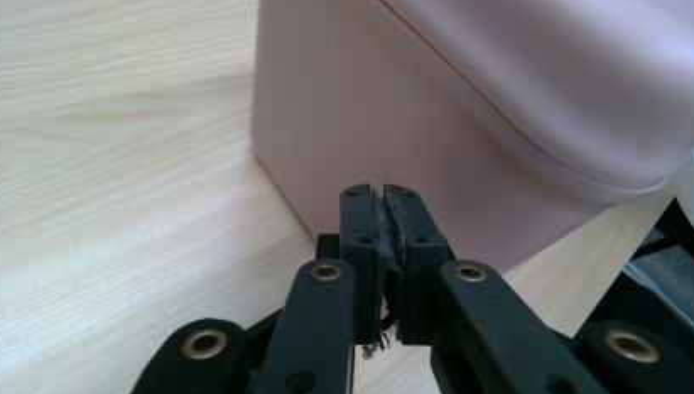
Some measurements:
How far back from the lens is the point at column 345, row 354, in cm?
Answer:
5.4
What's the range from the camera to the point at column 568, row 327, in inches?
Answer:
8.2
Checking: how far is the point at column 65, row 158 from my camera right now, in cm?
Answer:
18.7
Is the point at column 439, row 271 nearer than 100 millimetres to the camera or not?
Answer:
Yes
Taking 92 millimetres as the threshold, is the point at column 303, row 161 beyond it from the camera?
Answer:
Yes
